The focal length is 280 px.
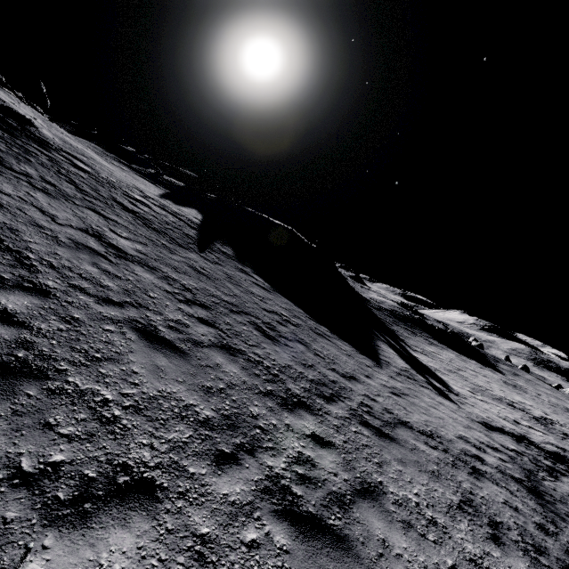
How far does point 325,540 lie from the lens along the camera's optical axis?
380cm

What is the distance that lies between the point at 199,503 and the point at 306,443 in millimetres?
2569

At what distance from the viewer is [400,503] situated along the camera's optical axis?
17.2 ft

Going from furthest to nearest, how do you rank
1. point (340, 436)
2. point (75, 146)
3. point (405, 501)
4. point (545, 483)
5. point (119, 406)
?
1. point (75, 146)
2. point (545, 483)
3. point (340, 436)
4. point (405, 501)
5. point (119, 406)

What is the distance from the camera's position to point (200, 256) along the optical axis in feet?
45.0

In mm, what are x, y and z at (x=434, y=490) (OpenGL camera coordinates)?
(3251, -4473, -6193)

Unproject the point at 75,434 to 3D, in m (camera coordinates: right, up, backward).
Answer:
(-2.47, -1.77, -3.36)

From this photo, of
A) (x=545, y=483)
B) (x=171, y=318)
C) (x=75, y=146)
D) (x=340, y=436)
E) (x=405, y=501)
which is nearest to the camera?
(x=405, y=501)

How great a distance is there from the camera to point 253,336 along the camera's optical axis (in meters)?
8.75

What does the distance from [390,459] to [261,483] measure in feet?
12.4

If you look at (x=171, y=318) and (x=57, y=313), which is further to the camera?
(x=171, y=318)

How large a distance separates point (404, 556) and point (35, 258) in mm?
8652

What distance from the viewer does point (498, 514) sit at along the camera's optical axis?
21.6 feet

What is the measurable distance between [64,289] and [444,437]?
1140cm

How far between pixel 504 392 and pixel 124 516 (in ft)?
105

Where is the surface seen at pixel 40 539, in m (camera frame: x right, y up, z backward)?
(-2.09, -2.19, -2.44)

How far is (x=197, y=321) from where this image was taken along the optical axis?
24.9 ft

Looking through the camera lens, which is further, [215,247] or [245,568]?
[215,247]

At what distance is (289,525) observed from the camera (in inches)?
147

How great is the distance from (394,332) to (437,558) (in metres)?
25.4

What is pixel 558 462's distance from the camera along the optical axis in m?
12.9

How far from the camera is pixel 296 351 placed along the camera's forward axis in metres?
9.55

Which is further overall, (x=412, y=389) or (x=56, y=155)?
(x=56, y=155)
